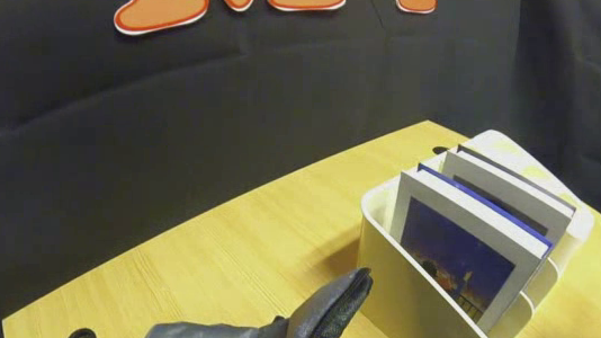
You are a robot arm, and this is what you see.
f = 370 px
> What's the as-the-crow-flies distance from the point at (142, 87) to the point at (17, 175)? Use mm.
213 mm
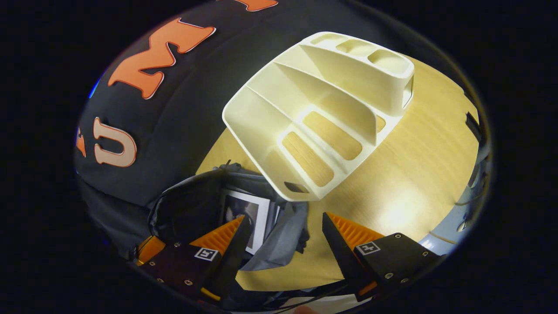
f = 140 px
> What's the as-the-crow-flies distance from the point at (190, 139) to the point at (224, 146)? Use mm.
180 mm
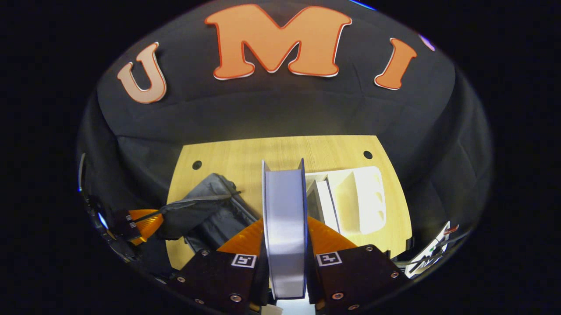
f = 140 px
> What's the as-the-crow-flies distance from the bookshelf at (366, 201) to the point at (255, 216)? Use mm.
353 mm
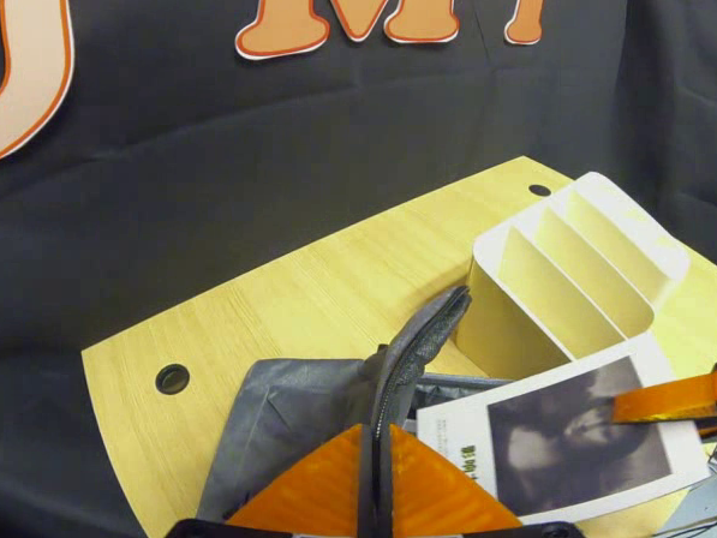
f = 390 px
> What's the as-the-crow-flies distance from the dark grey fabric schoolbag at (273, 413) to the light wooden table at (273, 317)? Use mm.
197 mm
